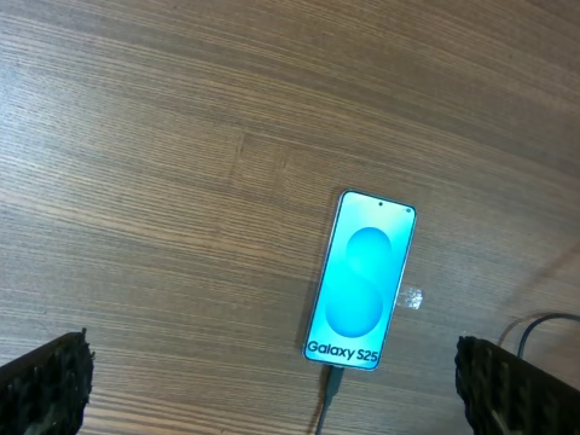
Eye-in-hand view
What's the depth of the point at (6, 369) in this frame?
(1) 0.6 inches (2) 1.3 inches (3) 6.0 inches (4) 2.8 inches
4
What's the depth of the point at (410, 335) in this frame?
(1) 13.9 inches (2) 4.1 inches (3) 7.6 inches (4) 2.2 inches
1
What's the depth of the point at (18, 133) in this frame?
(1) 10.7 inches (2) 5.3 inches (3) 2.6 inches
1
